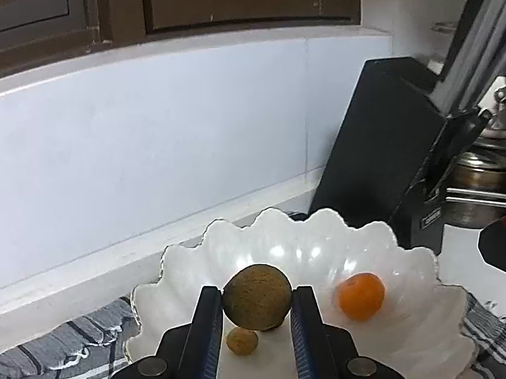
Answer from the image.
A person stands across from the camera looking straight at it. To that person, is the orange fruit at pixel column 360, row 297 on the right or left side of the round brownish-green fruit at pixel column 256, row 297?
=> left
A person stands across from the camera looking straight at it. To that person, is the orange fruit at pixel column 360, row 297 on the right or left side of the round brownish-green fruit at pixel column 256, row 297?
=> left
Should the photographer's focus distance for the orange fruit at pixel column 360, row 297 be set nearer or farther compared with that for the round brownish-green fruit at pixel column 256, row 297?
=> farther
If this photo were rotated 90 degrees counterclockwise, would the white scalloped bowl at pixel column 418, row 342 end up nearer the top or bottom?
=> top
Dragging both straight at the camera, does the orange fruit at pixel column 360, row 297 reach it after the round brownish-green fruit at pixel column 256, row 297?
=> yes
